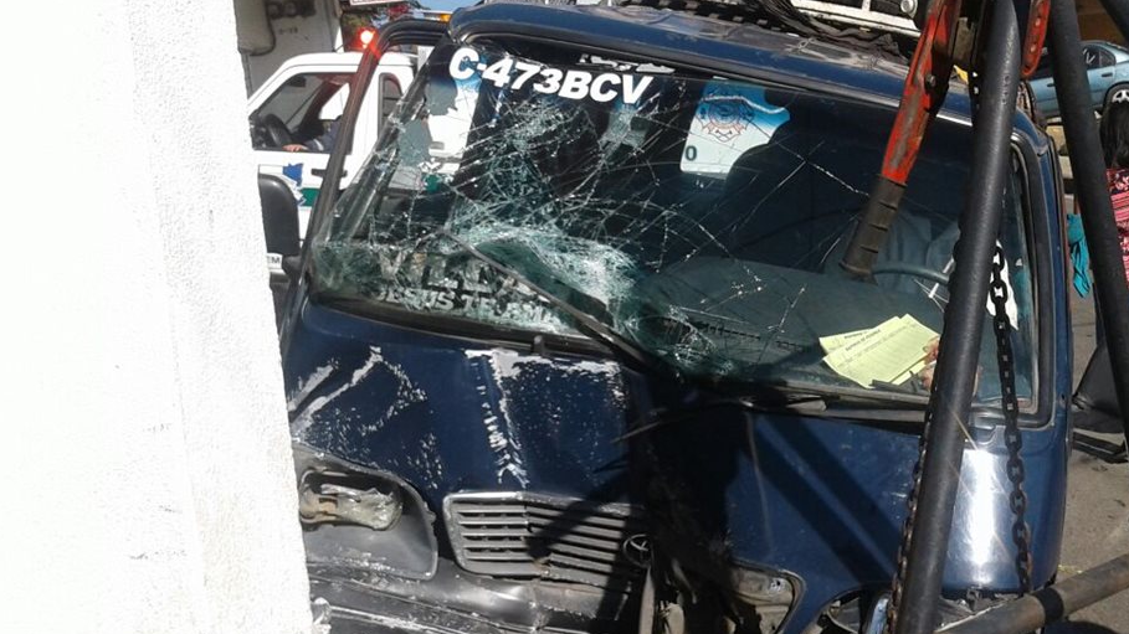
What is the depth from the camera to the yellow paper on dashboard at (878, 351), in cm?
307.2
